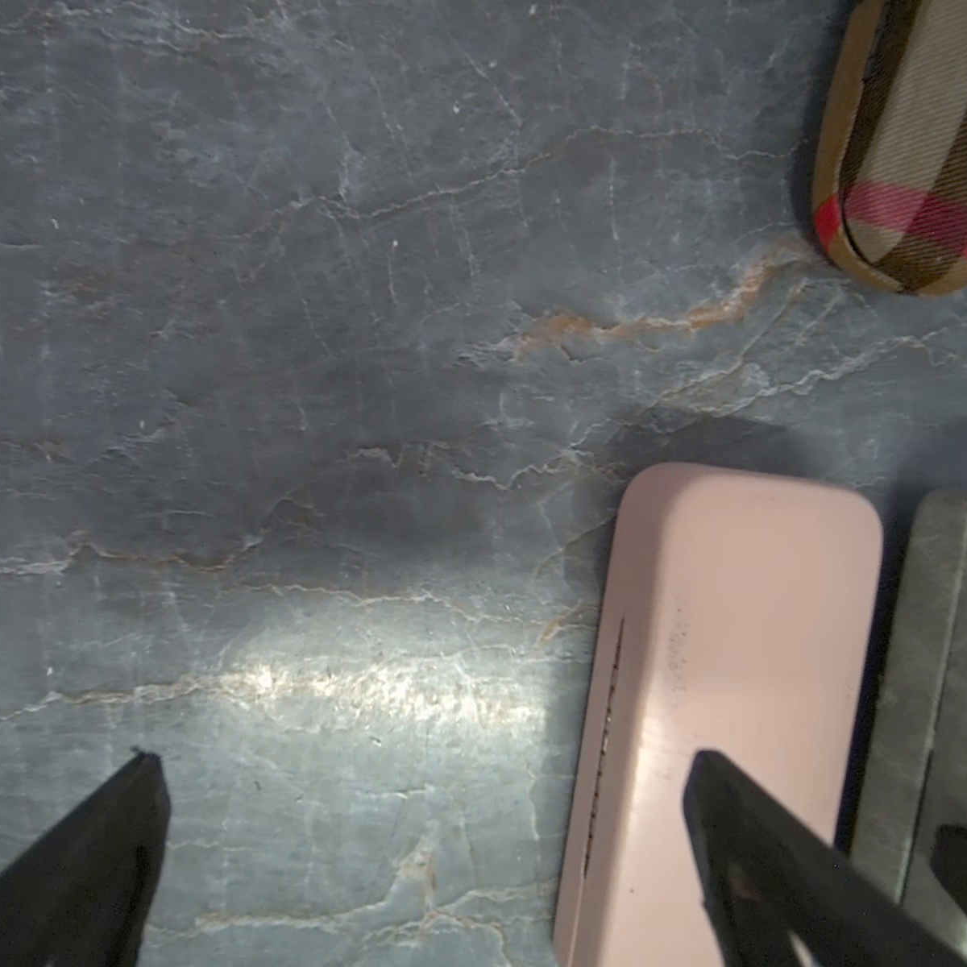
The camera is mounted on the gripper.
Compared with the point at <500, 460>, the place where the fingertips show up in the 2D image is lower.
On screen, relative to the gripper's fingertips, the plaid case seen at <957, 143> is higher.
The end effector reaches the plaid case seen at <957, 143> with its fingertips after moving 0.139 m right, 0.097 m up and 0.097 m forward.
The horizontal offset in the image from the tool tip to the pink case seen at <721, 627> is 0.082 m right.
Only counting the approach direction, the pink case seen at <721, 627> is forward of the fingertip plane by 0.050 m.
